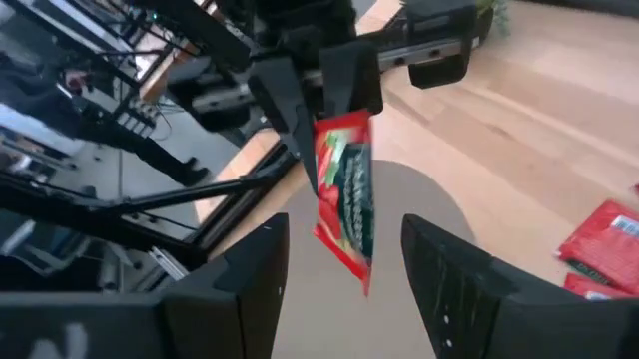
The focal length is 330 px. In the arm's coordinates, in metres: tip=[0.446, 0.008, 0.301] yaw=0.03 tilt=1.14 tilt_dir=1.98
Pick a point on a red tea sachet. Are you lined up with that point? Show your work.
Red tea sachet: pixel (345, 199)
Spot straight below the gripper: (535, 355)
Gap right in the image ≈ -0.007 m
Gap up in the image ≈ 0.022 m
Image right, in the arm's axes = (cos(yaw), sin(yaw)) = (cos(0.03), sin(0.03)) = (1.000, 0.030)
Image up, in the arm's axes = (-sin(yaw), cos(yaw)) = (-0.030, 1.000)
Move = gap right × image right + gap up × image up = -0.007 × (1.000, 0.030) + 0.022 × (-0.030, 1.000) = (-0.008, 0.022) m
New position = tip + move = (0.446, 0.008) + (-0.008, 0.022) = (0.438, 0.030) m
Length of the move = √((-0.008)² + 0.022²) = 0.023 m
Lined up (within 0.02 m)? 0.023 ≥ 0.02, so no
